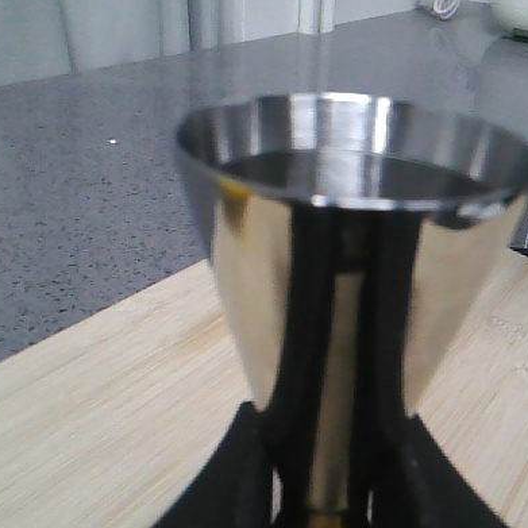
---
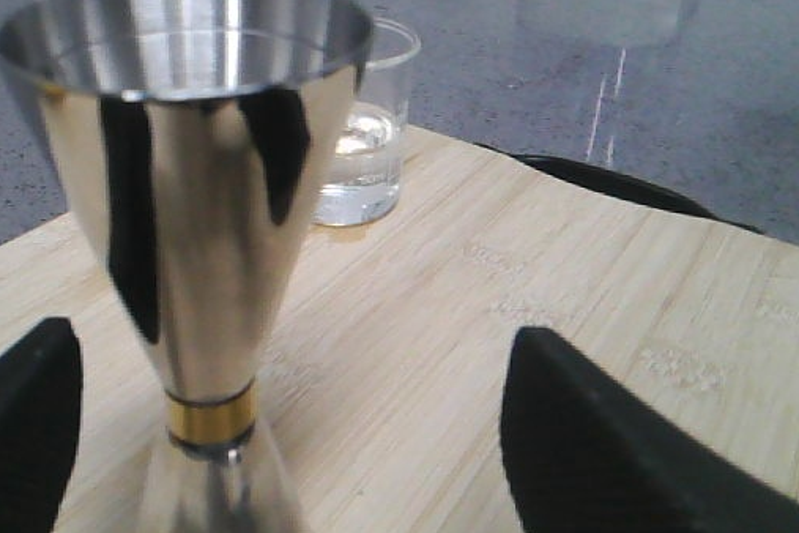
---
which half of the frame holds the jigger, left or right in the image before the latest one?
right
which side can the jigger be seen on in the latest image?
left
